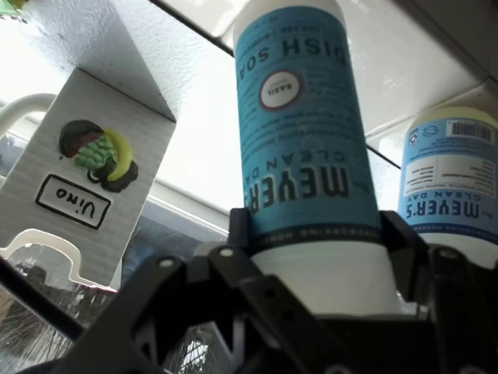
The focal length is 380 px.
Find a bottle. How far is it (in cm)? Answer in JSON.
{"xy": [317, 247], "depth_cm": 13.2}
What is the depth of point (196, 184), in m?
0.546
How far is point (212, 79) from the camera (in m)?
0.323
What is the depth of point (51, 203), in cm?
32.1
